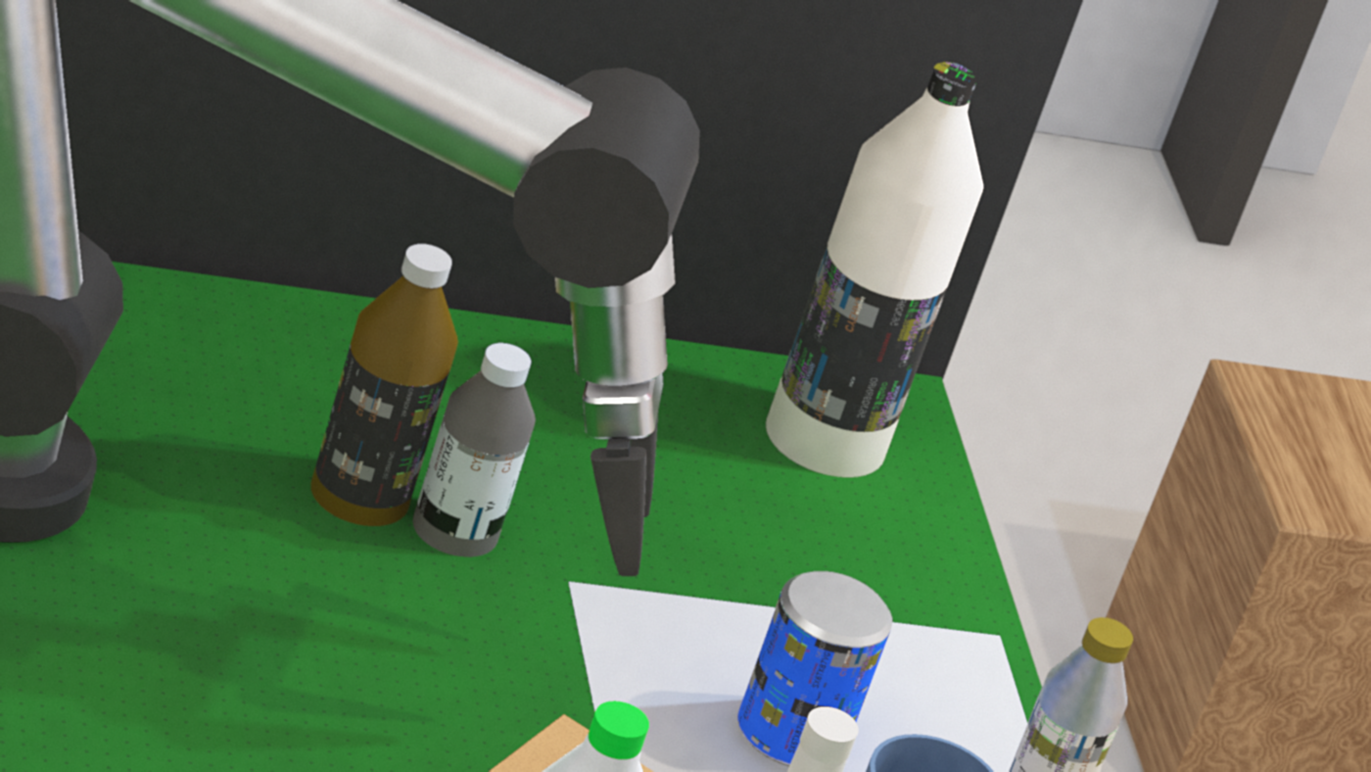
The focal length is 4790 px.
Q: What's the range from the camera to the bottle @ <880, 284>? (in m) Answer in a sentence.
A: The picture puts the bottle @ <880, 284> at a depth of 3.28 metres.
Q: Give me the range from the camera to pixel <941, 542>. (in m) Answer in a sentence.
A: In camera coordinates, pixel <941, 542> has a depth of 3.34 metres.
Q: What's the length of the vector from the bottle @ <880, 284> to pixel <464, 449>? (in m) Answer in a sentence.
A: From the bottle @ <880, 284> to pixel <464, 449> it is 0.34 metres.
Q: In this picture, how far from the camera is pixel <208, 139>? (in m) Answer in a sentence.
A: Relative to the camera, pixel <208, 139> sits at a depth of 3.32 metres.
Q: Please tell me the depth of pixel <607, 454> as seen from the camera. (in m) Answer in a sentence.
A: The z-distance from the camera to pixel <607, 454> is 2.94 metres.
